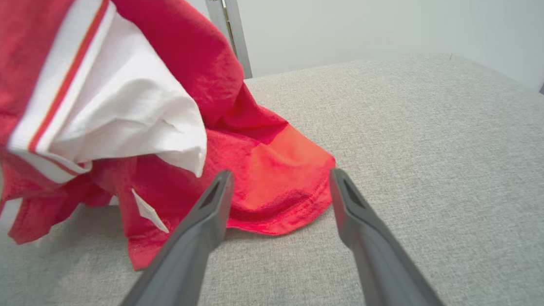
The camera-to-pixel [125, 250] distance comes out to 19.2 centimetres.
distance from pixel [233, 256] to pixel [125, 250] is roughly 9.2 centimetres
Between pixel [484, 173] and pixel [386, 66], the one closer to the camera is pixel [484, 173].
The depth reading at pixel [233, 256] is 17.7 centimetres.
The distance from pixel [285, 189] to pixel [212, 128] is 8.4 centimetres.
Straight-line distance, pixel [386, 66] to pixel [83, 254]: 45.1 centimetres.
